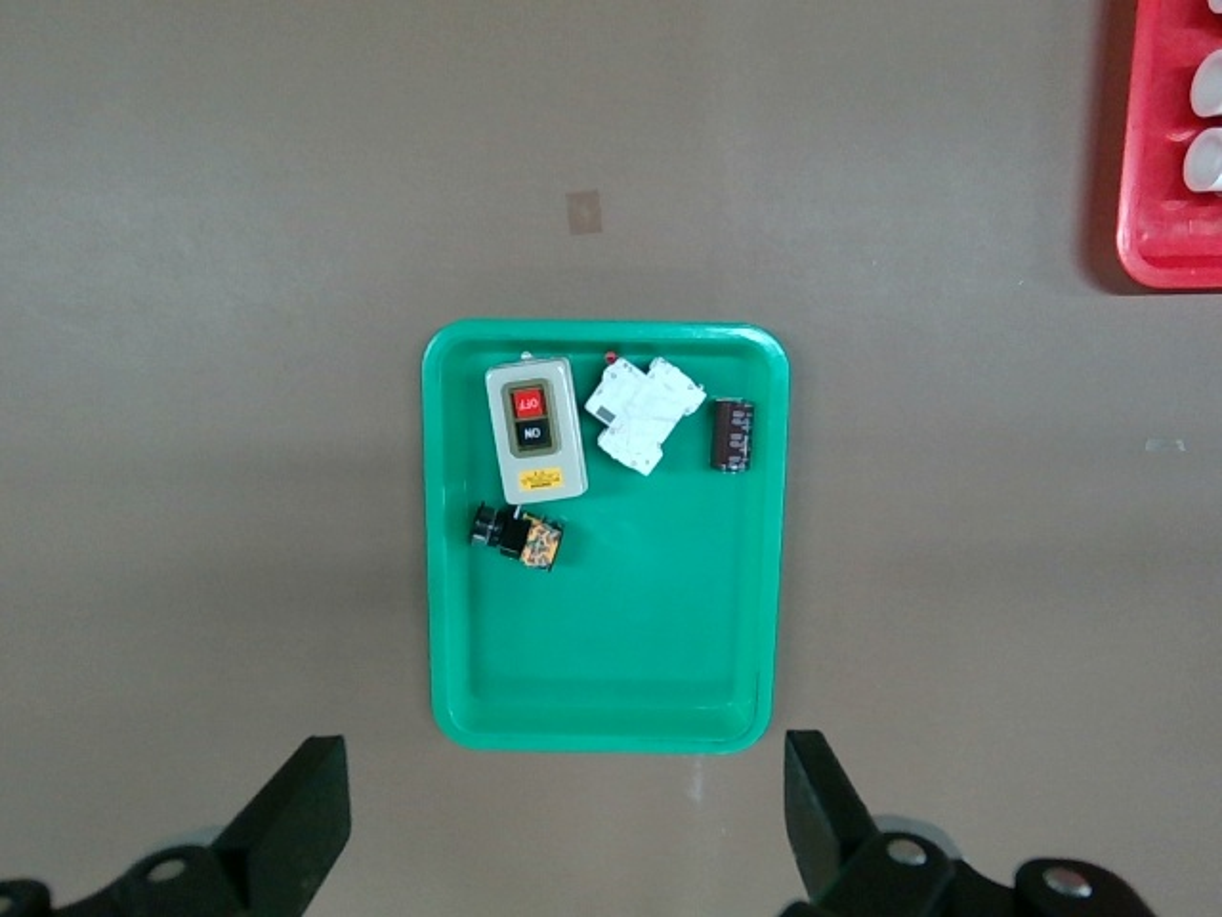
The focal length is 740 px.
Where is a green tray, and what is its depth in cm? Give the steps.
Position in the image: (638, 648)
Edges: (599, 749), (606, 321)
Size in pixels = sqrt((606 - 599)^2 + (749 - 321)^2) = 428 px
Actual size ≈ 32.9 cm
Depth = focal length * actual size / size in pixels = 740 * 32.9 / 428 = 56.9 cm
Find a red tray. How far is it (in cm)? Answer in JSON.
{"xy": [1169, 234], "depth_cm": 52.9}
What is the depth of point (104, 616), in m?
0.59
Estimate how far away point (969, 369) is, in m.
0.56
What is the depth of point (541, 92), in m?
0.52
